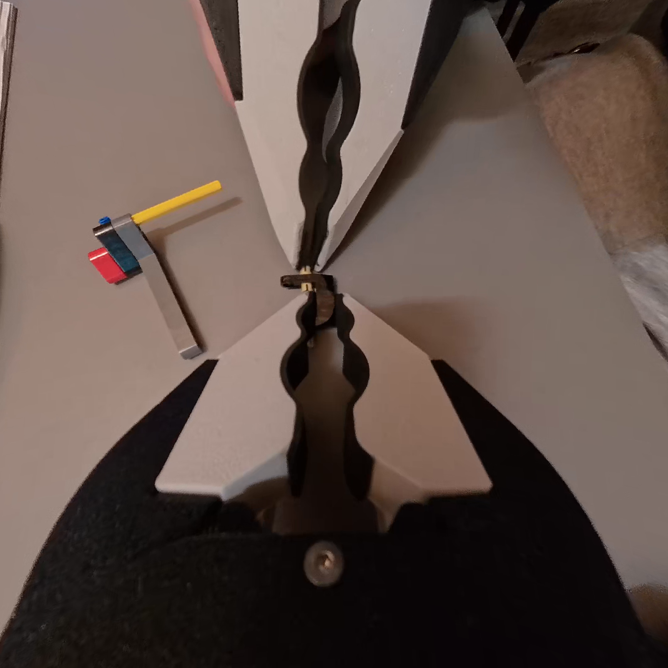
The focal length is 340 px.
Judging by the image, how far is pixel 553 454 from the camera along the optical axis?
142 millimetres

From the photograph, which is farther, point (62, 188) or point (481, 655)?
point (62, 188)

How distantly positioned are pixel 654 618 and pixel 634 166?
0.30m

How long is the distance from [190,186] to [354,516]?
16.9cm

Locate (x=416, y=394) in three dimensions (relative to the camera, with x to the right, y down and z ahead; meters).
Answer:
(0.021, 0.015, 0.086)

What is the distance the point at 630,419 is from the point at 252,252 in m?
0.18

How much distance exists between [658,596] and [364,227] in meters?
0.19

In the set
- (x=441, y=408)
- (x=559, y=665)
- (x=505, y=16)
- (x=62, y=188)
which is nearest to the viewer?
(x=559, y=665)

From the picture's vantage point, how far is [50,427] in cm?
13.6

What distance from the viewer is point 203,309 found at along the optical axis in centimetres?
15.1

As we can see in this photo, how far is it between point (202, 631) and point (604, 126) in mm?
386

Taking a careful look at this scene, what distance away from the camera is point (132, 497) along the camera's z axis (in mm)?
62

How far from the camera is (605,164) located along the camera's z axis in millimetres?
271

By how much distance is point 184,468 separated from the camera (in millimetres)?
67

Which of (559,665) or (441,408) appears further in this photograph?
(441,408)

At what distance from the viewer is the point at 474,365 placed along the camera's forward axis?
150 mm

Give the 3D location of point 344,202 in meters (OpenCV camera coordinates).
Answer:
(0.004, -0.053, 0.134)

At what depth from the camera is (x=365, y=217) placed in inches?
6.52

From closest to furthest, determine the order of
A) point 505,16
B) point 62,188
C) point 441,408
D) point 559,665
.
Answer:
point 559,665
point 441,408
point 62,188
point 505,16

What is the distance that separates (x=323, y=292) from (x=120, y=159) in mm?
127

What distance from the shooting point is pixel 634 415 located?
0.15 meters

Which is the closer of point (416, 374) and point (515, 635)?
point (515, 635)

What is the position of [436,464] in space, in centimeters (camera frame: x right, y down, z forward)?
(2.1, 2.6, 6.9)
